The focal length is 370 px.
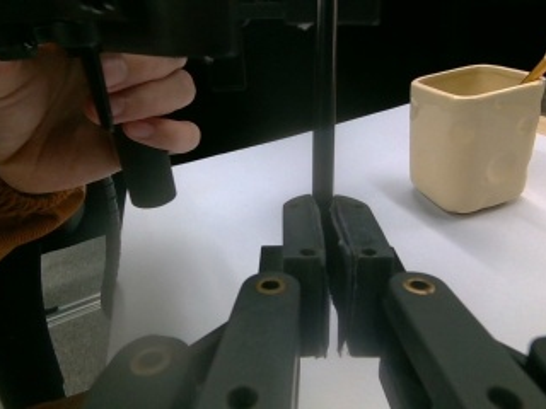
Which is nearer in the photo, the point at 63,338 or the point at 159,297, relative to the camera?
the point at 159,297

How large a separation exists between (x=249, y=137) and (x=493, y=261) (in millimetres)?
656

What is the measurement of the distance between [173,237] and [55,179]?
169mm

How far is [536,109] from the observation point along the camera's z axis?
279 millimetres

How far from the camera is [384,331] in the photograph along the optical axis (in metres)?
0.072

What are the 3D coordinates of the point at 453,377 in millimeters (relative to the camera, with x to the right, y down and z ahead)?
(23, 22, 46)

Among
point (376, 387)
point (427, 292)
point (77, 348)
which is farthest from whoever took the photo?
point (77, 348)

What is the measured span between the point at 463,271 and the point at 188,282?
0.219 m

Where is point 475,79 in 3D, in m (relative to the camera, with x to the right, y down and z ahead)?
(0.190, -0.118, 0.337)

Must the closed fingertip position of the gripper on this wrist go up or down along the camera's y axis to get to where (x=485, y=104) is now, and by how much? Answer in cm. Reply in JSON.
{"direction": "up", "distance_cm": 8.1}

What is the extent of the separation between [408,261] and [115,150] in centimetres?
22.5

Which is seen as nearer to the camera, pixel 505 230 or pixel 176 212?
pixel 505 230

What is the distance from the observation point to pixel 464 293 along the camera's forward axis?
25.1 centimetres

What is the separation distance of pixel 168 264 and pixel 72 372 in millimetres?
1089

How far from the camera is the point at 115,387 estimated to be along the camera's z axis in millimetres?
48

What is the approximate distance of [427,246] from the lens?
0.985 feet

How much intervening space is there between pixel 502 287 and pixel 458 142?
0.114m

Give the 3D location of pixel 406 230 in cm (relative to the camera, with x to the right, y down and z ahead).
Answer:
(11.9, 2.3, 32.3)

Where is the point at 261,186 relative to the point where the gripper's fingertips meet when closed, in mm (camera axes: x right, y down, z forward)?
(-27, -28, 335)

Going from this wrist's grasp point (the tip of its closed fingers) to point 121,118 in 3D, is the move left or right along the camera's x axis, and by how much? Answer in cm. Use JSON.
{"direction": "left", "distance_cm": 8.7}

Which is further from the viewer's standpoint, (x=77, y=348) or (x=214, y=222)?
(x=77, y=348)

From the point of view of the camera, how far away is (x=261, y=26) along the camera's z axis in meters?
0.758

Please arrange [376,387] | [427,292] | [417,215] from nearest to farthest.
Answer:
1. [427,292]
2. [376,387]
3. [417,215]

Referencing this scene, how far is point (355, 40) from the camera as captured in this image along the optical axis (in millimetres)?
834

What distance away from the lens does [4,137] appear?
198 mm

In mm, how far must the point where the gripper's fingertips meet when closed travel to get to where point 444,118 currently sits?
228

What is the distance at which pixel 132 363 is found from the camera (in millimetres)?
53
